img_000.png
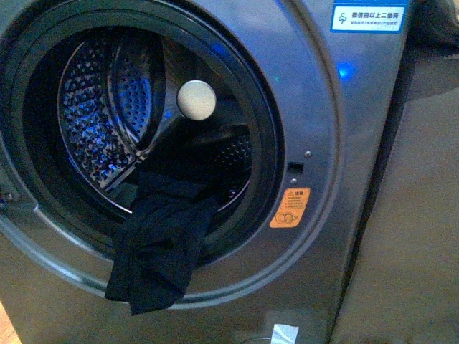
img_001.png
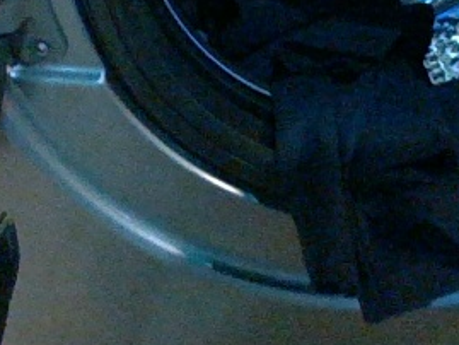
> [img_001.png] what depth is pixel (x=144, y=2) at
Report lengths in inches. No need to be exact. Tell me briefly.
Maybe 17 inches.
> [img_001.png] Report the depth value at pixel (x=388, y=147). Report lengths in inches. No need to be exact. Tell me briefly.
Roughly 17 inches.
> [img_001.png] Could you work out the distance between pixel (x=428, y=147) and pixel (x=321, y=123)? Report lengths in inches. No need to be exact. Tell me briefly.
Just about 3 inches.
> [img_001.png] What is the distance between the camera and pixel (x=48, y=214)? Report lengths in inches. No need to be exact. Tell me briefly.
Around 18 inches.
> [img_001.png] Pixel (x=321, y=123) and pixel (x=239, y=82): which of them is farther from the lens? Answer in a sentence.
Pixel (x=239, y=82) is deeper.
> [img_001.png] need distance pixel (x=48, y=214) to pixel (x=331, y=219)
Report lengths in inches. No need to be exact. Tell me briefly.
Roughly 7 inches.
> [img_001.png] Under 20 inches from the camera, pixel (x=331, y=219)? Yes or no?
Yes
